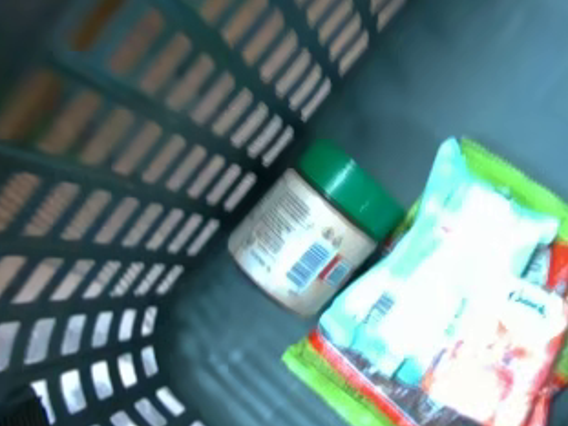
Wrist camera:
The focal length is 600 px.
What gripper opening do I need for the jar?
(1) 16.9 cm
(2) 3.9 cm
(3) 8.1 cm
(3) 8.1 cm
Can the hand, opened 6 cm, get around the green ribbed cap?
(1) No
(2) Yes
(2) Yes
How long is the green ribbed cap, as best you can tell?
(1) 6.2 cm
(2) 3.8 cm
(3) 10.3 cm
(4) 17.2 cm
(1) 6.2 cm
